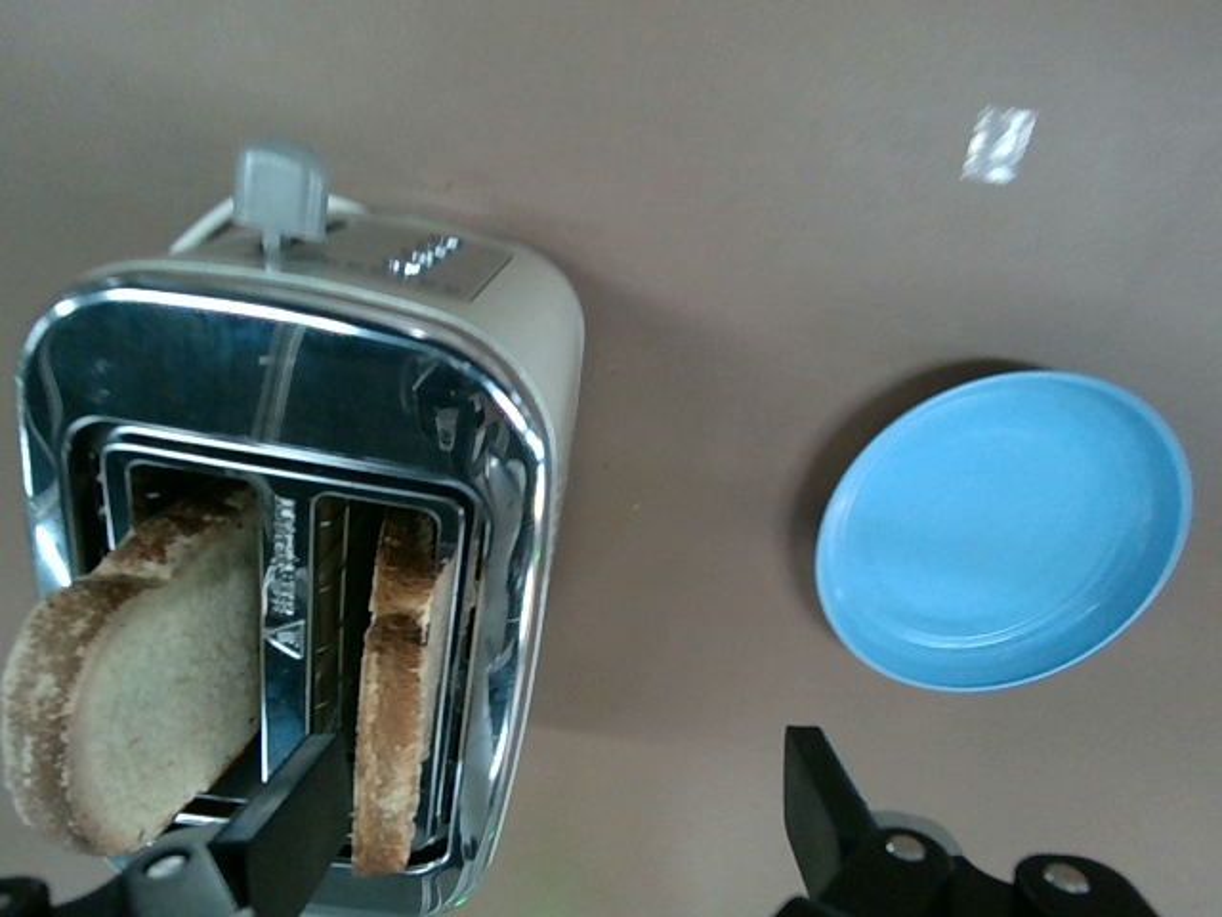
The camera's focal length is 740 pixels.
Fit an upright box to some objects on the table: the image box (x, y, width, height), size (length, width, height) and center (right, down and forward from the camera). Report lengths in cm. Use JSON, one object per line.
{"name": "blue plate", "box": [815, 371, 376, 321], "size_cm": [19.5, 18.9, 2.1], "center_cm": [21.3, 4.4, 41.0]}

